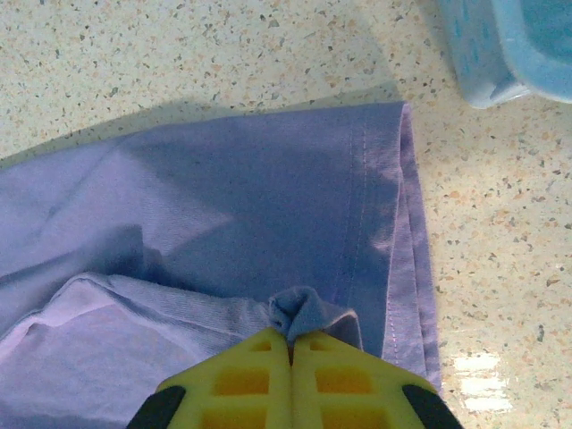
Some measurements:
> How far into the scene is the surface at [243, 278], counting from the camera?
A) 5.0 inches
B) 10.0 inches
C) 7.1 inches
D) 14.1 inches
C
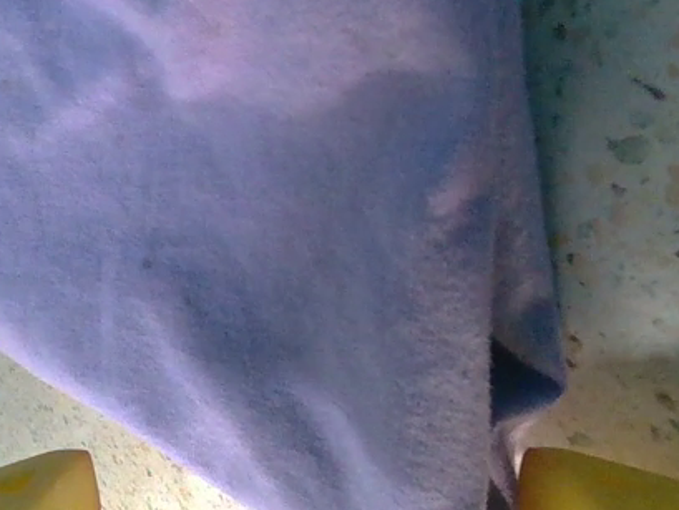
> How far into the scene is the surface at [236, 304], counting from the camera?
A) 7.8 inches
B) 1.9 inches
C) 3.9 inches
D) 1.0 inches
C
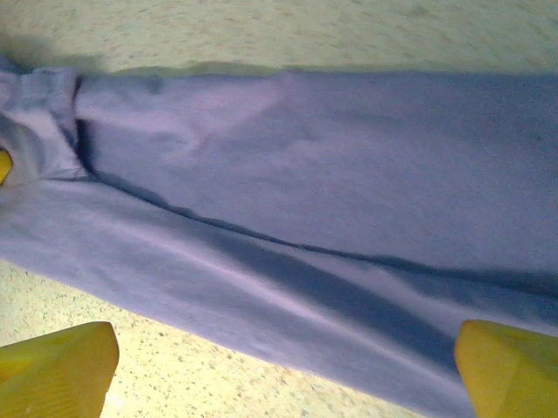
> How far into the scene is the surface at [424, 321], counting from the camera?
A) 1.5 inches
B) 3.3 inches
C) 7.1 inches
C
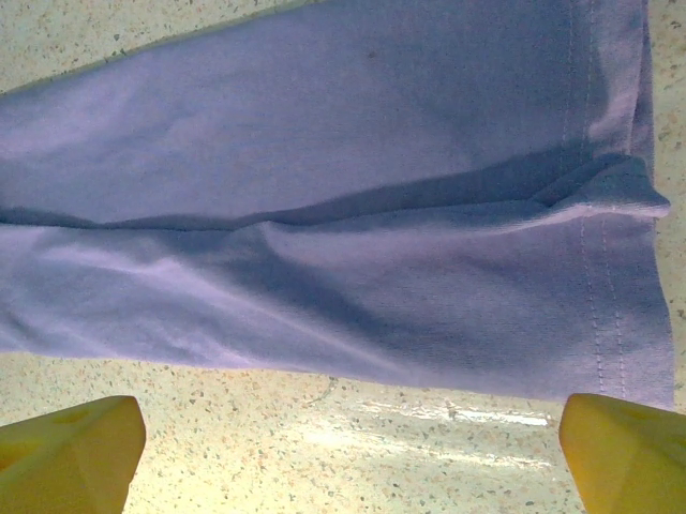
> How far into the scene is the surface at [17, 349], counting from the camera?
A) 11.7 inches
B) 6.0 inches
A
